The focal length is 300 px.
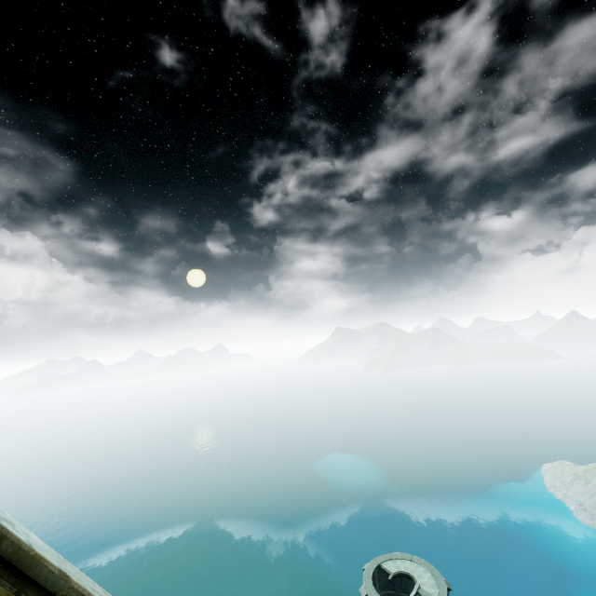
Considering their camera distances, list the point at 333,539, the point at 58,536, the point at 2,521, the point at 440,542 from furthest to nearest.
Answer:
1. the point at 58,536
2. the point at 333,539
3. the point at 440,542
4. the point at 2,521

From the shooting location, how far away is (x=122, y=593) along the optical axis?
5862 cm

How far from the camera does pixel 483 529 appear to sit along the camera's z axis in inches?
2378

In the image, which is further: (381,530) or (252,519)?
(252,519)

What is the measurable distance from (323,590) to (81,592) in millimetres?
73281

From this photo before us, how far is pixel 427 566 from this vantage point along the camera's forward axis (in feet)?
88.9

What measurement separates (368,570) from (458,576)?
41.2m

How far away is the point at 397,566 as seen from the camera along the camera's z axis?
27594 mm

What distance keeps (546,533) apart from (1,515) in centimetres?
8180

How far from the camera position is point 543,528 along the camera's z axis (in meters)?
56.0

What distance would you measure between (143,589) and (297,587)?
30983 millimetres

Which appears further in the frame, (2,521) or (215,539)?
(215,539)

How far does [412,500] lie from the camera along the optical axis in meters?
73.6

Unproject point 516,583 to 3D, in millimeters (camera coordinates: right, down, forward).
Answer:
(36068, 47142, 49219)

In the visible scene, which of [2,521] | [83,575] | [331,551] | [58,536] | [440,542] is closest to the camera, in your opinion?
[2,521]

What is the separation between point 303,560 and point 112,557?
43.9 meters

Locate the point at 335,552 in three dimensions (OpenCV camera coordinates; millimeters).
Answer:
(8096, 54673, 63969)

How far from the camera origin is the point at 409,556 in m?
28.6

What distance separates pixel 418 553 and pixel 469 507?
1757cm

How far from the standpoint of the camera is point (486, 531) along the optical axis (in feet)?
197

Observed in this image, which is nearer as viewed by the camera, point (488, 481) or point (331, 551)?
point (331, 551)

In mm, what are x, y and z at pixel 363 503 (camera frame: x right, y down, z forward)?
(16730, 52326, 75938)

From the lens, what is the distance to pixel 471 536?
60125mm
